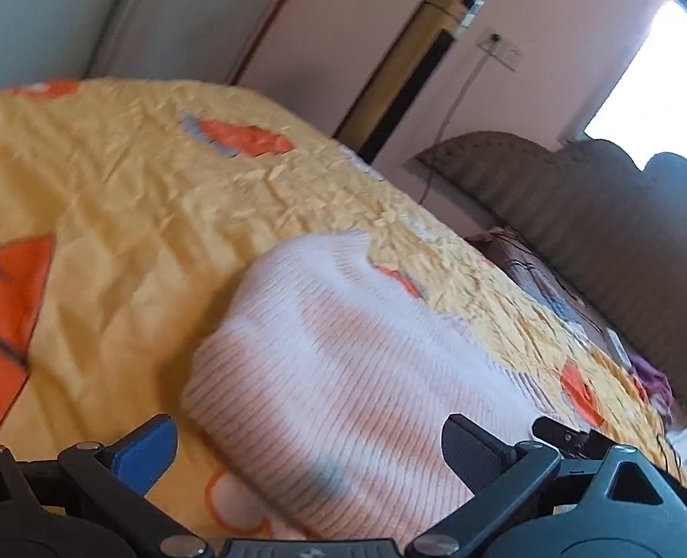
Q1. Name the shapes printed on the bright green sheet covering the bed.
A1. The sheet is yellow, not green.

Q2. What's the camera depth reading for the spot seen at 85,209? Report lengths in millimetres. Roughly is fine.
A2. 231

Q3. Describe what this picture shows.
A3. A two-fingered gripper reaches toward a pale, ribbed cloth item on a bed with a patterned cover, with a padded headboard and a bright window behind.

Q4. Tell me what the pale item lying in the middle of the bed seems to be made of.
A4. It seems to be made of a soft, ribbed knit fabric.

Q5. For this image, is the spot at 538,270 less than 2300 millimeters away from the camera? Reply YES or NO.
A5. YES.

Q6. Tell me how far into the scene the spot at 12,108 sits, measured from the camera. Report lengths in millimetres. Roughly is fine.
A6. 260

